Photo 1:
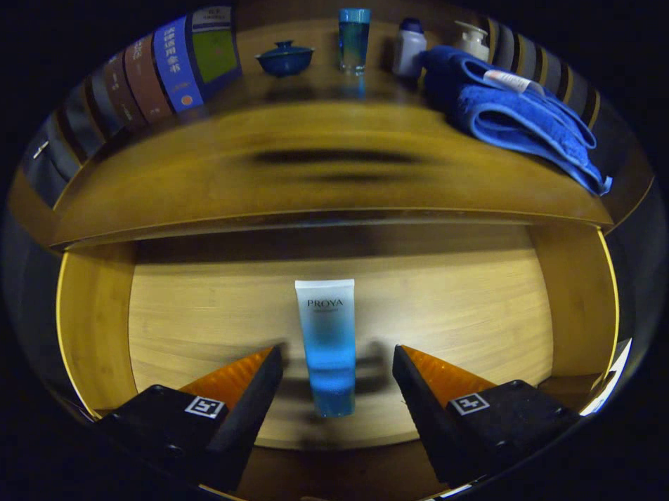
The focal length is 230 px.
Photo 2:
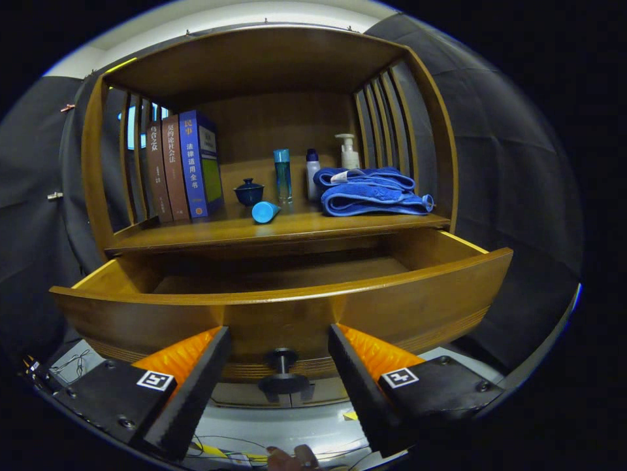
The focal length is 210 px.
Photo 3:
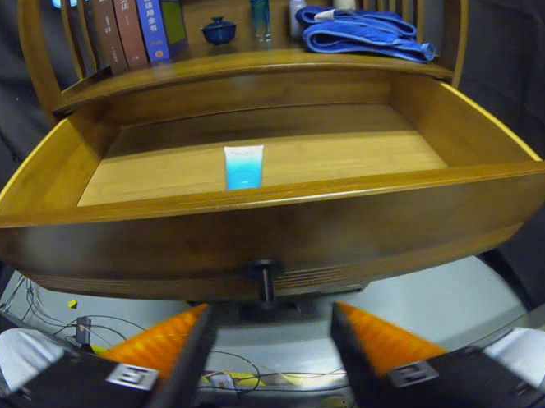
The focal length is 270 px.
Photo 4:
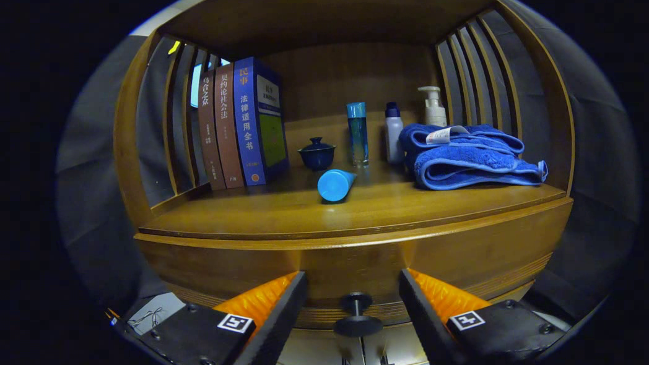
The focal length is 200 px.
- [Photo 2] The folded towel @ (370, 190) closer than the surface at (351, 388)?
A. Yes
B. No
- B.
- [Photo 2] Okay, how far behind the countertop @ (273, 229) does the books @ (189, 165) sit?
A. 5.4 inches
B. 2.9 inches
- B.
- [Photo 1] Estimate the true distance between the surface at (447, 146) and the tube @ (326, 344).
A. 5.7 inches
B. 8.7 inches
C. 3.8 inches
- A.
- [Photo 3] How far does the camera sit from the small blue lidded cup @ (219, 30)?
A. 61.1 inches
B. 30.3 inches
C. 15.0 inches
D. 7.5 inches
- C.
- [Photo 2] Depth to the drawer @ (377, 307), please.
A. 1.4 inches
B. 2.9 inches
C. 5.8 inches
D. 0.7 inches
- C.
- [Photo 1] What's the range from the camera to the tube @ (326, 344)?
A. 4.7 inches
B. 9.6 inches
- A.
